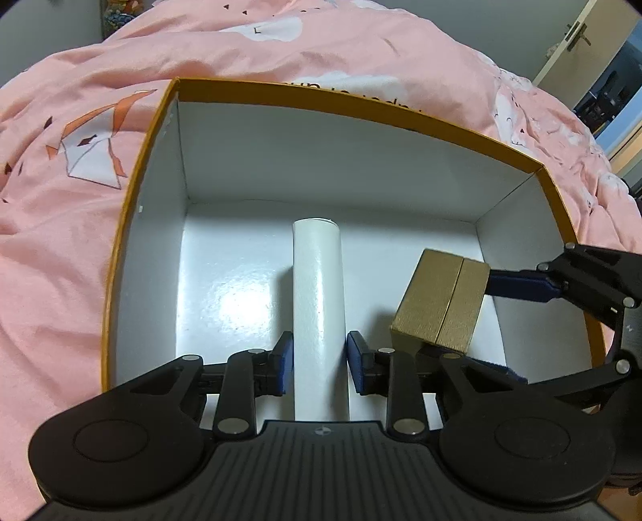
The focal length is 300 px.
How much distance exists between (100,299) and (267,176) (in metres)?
0.14

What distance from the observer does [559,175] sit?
15.08 inches

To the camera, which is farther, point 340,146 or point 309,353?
point 340,146

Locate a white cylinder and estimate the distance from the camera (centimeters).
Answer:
[318,304], 15.3 centimeters

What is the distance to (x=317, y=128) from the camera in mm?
179

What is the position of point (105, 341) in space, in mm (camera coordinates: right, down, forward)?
(-70, 24, 76)

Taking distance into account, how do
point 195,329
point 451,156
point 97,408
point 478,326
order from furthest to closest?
point 478,326 → point 451,156 → point 195,329 → point 97,408

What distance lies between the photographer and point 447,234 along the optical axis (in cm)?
29.5

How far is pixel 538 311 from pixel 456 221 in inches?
5.25

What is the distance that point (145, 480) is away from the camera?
38 millimetres

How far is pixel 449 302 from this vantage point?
15.4 cm

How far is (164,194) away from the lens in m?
0.15

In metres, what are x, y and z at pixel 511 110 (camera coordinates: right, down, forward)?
(0.377, -0.314, 0.448)

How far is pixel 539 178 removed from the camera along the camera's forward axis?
0.22 metres

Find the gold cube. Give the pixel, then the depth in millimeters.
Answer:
(441,301), 155 millimeters

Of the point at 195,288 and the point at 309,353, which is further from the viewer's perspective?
the point at 195,288

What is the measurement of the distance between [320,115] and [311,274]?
3.89 inches

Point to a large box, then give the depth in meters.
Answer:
[133, 188], 0.100 meters

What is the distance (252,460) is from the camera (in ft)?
0.16

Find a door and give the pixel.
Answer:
(578,40)

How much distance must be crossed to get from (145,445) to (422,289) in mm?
151

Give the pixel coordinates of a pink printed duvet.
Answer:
(60, 180)
